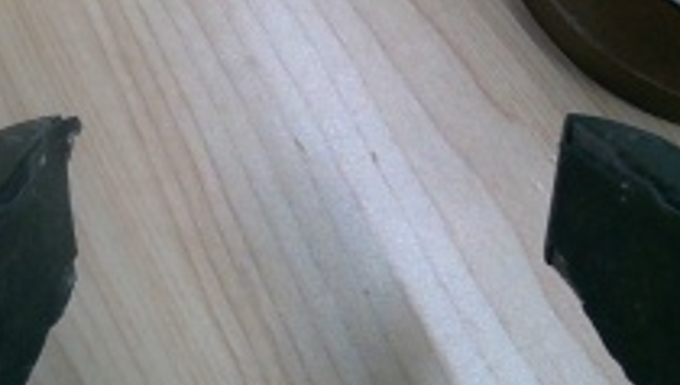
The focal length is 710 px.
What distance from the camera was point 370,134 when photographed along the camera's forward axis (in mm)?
167

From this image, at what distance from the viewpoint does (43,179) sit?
3.36 inches

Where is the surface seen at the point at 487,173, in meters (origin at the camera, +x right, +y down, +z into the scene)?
(0.033, -0.005, 0.167)

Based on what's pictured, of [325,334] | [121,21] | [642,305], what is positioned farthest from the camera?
[121,21]

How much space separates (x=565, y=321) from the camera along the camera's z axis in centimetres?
15.7

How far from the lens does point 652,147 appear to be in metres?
0.090

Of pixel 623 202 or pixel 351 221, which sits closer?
pixel 623 202

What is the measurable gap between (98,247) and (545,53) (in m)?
0.117

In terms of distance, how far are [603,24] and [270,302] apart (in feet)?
0.329

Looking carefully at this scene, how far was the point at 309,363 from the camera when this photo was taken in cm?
15.0

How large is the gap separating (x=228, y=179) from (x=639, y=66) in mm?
97

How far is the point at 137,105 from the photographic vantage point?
0.540ft

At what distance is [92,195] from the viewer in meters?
0.157

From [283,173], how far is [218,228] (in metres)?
0.020

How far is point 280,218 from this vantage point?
15.9 centimetres

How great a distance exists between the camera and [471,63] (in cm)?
17.5

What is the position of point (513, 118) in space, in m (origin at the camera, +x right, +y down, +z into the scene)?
(0.040, -0.018, 0.171)

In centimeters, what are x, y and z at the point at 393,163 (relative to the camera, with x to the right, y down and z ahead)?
(1.2, -0.7, 16.5)

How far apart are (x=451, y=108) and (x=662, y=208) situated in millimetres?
95

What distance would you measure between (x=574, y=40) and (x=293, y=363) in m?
0.099

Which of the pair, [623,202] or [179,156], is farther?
[179,156]

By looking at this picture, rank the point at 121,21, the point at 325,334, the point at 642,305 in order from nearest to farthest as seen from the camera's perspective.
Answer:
1. the point at 642,305
2. the point at 325,334
3. the point at 121,21

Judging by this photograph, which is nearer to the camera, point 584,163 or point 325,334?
point 584,163
